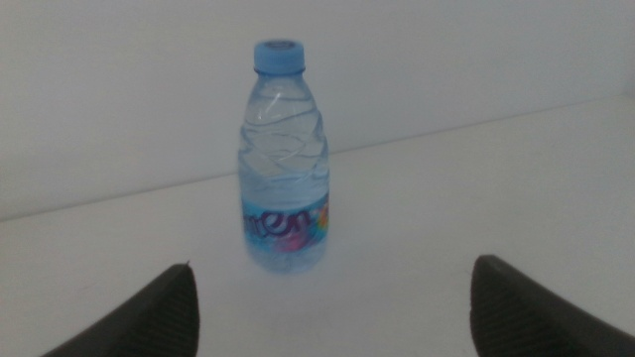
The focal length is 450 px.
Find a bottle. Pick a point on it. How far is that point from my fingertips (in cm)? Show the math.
Where the fingertips would meet: at (332, 295), depth ~ 11.9 cm
Bottle: at (283, 153), depth ~ 29.0 cm
Forward = object depth - fingertip depth = 29.0 - 11.9 = 17.1 cm
Right of the fingertips ~ -2.6 cm
Down from the fingertips ~ -4.8 cm
Total distance = sqrt(forward**2 + right**2 + down**2) = sqrt(17.1**2 + (-2.6)**2 + (-4.8)**2) = 18.0 cm
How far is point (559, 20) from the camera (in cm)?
55.3
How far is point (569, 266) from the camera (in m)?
0.355
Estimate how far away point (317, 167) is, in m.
0.306
